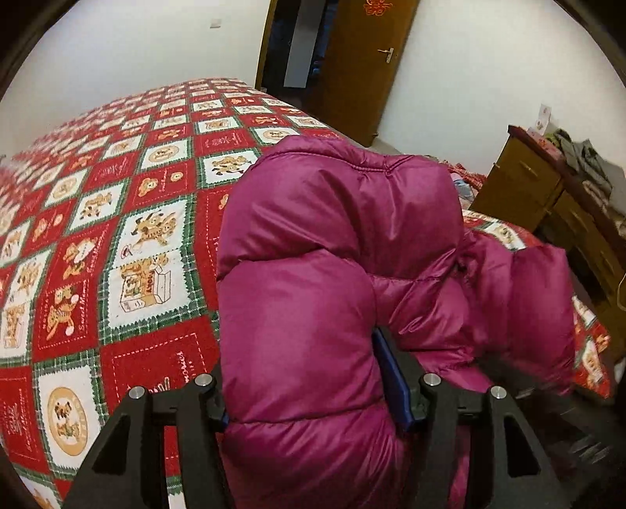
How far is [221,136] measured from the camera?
0.33 meters

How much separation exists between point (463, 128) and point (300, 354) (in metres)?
1.82

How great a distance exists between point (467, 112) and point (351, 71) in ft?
3.90

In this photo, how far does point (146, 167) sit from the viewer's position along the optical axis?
0.26m

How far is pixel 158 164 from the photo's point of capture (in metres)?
0.26

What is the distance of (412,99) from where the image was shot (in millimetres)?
1453

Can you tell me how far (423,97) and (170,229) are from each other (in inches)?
78.35

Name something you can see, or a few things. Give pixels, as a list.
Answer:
- brown door (360,59)
- wooden dresser (547,195)

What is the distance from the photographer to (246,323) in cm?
7.8

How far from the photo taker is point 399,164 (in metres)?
0.12

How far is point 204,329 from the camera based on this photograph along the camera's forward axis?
145mm

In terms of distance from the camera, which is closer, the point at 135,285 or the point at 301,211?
the point at 301,211

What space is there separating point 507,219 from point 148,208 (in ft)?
3.87

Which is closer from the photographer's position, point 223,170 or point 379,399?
point 379,399

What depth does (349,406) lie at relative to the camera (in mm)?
70

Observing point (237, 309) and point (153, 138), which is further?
point (153, 138)

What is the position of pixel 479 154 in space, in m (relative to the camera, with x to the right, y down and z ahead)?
(1.089, -0.766, 1.190)

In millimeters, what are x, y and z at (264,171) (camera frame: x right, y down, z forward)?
(-25, -49, 111)
